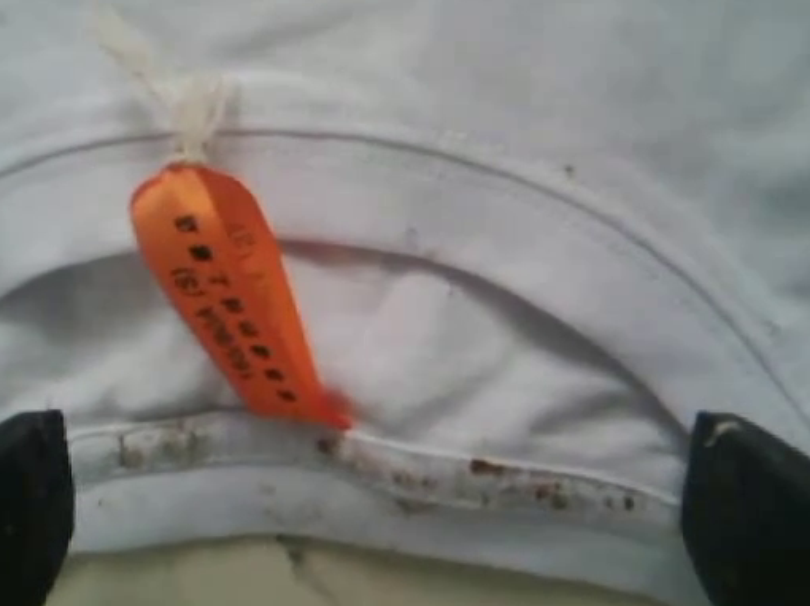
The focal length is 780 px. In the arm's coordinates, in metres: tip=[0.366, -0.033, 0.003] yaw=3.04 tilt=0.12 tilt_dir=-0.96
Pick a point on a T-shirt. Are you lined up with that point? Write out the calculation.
T-shirt: at (559, 156)
Where the gripper would land: (392, 418)
Offset right in the picture ≈ 0.026 m
Offset up in the picture ≈ 0.046 m
Picture right, in the arm's axes = (cos(yaw), sin(yaw)) = (cos(3.04), sin(3.04)) = (-0.995, 0.101)
Picture up, in the arm's axes = (-sin(yaw), cos(yaw)) = (-0.101, -0.995)
Move = offset right × picture right + offset up × picture up = 0.026 × (-0.995, 0.101) + 0.046 × (-0.101, -0.995) = (-0.031, -0.043) m
Goal = tip + move = (0.366, -0.033) + (-0.031, -0.043) = (0.335, -0.076) m
Length of the move = √((-0.031)² + (-0.043)²) = 0.053 m
Lined up (within 0.02 m)? 0.053 ≥ 0.02, so no
